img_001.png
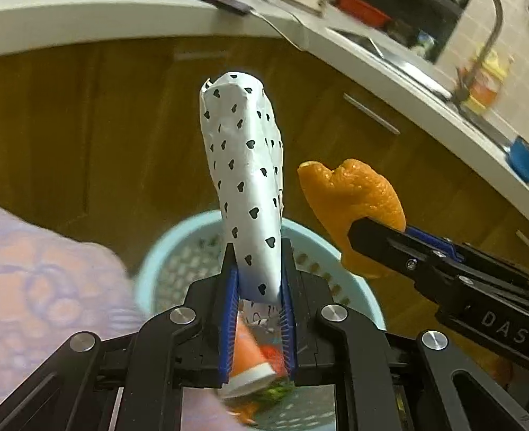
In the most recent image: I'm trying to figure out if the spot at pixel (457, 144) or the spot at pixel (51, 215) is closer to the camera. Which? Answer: The spot at pixel (51, 215).
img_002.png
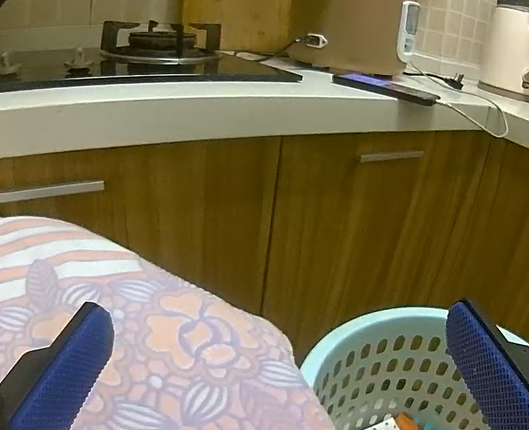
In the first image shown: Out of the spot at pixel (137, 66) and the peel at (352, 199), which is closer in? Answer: The peel at (352, 199).
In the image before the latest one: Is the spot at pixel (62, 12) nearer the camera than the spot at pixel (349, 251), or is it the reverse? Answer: The spot at pixel (349, 251).
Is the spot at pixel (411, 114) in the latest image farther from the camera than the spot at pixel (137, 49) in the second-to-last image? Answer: Yes.
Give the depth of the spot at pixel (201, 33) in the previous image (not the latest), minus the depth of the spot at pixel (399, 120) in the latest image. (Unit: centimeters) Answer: -15cm.
